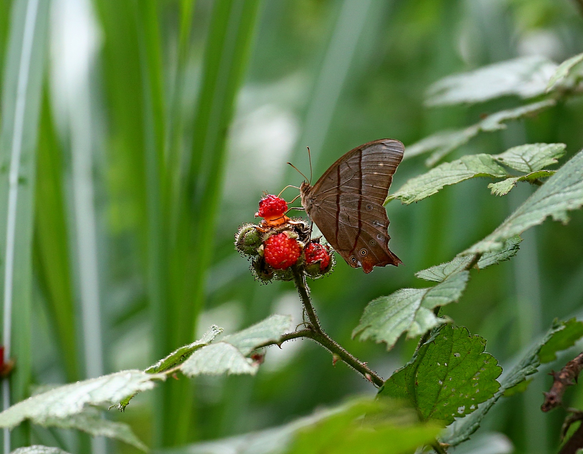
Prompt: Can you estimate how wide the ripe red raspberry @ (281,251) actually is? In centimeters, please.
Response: 1.1 cm

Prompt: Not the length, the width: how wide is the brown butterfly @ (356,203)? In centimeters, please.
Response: 2.7 cm

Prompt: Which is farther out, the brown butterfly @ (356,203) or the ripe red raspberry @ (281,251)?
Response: the brown butterfly

